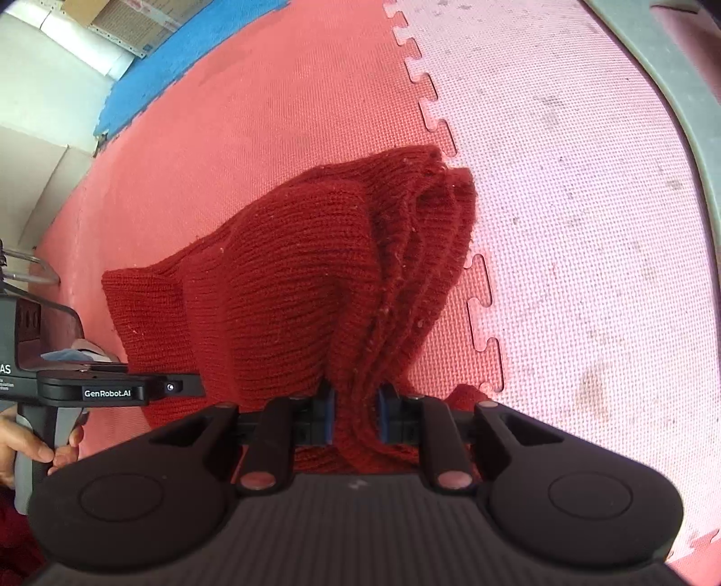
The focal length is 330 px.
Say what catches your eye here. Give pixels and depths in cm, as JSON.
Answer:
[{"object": "pale pink mat", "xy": [586, 225], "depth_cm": 24.6}, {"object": "blue mat", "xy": [189, 49], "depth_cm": 56.0}, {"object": "red mat", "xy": [253, 149], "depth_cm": 41.2}]

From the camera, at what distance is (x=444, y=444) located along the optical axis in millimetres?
68

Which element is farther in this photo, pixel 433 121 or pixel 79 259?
pixel 79 259

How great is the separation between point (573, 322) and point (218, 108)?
1.931ft

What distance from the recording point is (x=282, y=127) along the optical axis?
0.39 m

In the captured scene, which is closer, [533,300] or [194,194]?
[533,300]

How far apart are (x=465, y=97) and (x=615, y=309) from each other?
0.26m

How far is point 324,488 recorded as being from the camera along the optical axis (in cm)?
5.4

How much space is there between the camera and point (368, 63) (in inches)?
13.73

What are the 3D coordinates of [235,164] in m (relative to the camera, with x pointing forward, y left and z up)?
(0.424, 0.174, 0.198)

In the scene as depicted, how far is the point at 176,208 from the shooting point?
1.553 feet

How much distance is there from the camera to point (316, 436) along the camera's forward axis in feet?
0.30

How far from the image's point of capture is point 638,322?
8.66 inches

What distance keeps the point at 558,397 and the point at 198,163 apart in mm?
574

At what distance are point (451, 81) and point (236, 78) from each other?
0.38 meters

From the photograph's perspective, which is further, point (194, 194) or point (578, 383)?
point (194, 194)

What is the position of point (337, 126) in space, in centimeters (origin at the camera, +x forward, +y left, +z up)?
(35.9, 2.4, 21.1)

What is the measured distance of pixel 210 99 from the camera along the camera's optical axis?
1.560 ft
